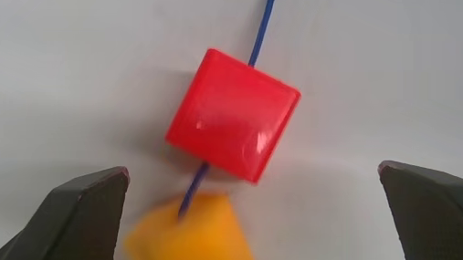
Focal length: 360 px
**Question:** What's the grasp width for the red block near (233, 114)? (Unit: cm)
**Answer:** ~2.7 centimeters

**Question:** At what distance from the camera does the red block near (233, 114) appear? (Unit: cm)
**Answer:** ~9.5 centimeters

